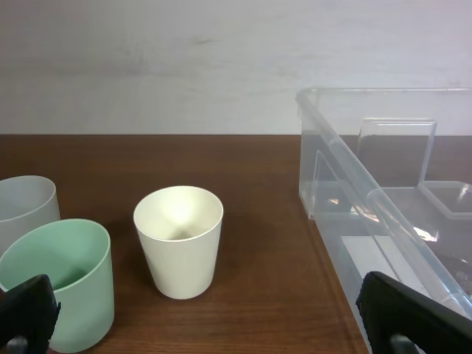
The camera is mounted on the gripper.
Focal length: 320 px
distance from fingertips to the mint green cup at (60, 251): 21.6 cm
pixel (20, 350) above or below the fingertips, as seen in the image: below
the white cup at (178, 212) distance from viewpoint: 31.5 cm
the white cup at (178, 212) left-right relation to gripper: left
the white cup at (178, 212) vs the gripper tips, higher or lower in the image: higher
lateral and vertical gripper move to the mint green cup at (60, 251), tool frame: left: 12.7 cm, down: 10.2 cm
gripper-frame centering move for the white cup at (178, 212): left: 3.2 cm, down: 9.7 cm
